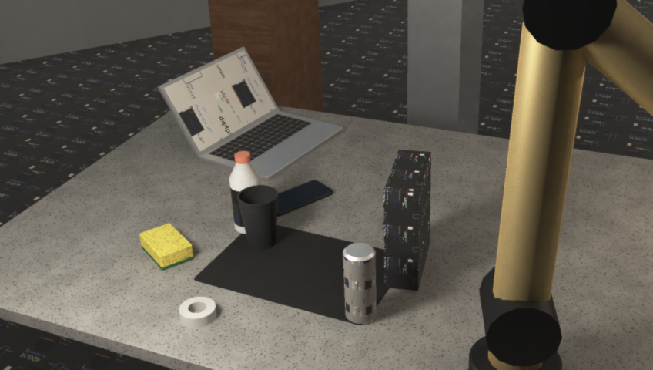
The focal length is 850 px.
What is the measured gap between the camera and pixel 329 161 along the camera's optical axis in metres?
1.970

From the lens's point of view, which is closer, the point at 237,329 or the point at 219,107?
the point at 237,329

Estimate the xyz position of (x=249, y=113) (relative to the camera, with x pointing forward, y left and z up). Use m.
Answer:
(2.138, 0.193, 0.180)

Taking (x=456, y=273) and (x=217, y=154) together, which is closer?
(x=456, y=273)

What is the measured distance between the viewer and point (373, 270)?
1.389 meters

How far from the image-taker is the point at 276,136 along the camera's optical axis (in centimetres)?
207.4

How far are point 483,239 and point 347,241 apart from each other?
0.871ft

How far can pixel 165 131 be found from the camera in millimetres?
2157

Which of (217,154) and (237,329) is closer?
(237,329)

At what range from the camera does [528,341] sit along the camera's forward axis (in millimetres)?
1202

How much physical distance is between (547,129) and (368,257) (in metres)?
0.418

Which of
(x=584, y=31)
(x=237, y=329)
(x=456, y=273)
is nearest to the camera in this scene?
(x=584, y=31)

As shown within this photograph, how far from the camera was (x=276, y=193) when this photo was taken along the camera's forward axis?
1.631 meters

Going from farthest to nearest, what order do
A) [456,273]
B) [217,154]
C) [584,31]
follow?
[217,154]
[456,273]
[584,31]

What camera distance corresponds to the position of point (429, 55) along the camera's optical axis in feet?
9.047

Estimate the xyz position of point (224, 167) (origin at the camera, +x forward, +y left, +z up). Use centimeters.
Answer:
(195.9, 23.6, 4.0)

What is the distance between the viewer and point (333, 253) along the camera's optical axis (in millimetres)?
1625

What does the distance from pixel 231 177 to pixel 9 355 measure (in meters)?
1.185

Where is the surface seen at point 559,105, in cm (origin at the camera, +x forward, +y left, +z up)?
(104.6, -28.8, 9.8)

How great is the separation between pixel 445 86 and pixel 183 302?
5.074 ft

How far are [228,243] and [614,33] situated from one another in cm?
91.5

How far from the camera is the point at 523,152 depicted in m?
1.091

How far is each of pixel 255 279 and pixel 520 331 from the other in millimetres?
548
